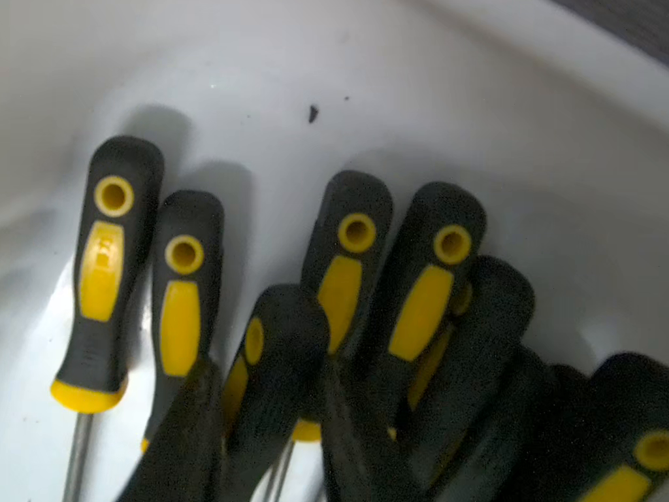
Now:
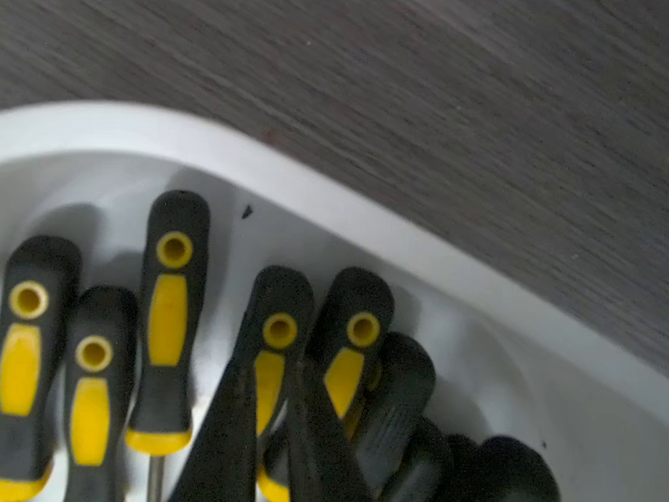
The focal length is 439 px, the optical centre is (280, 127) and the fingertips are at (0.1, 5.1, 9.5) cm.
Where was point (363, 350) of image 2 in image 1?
[451, 268]
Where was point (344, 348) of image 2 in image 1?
[430, 264]
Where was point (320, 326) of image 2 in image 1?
[401, 240]
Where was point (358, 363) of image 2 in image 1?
[446, 282]
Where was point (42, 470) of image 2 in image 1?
[118, 383]
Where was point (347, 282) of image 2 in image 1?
[432, 195]
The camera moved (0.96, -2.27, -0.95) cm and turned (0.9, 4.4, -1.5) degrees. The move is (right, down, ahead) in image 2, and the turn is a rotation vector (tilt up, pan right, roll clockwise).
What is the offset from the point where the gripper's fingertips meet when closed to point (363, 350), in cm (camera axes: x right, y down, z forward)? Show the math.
In image 1: (451, 268)
Lens distortion: small, but non-square pixels can throw off triangulation
Depth by eye ≈ 10.9 cm
Right of the camera ≈ 2.1 cm
Down from the camera ≈ 5.2 cm
Offset = (right, down, depth) − fingertips = (2.1, 5.2, 10.9) − (0.1, 5.1, 9.5) = (2.0, 0.1, 1.4) cm
Between the fingers? maybe
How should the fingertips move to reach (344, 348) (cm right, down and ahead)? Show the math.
In image 1: (430, 264)
Lens distortion: small, but non-square pixels can throw off triangulation
Depth by eye ≈ 10.9 cm
Right of the camera ≈ 1.6 cm
Down from the camera ≈ 5.1 cm
Offset = (right, down, depth) − fingertips = (1.6, 5.1, 10.9) − (0.1, 5.1, 9.5) = (1.5, 0.0, 1.4) cm
Between the fingers? maybe
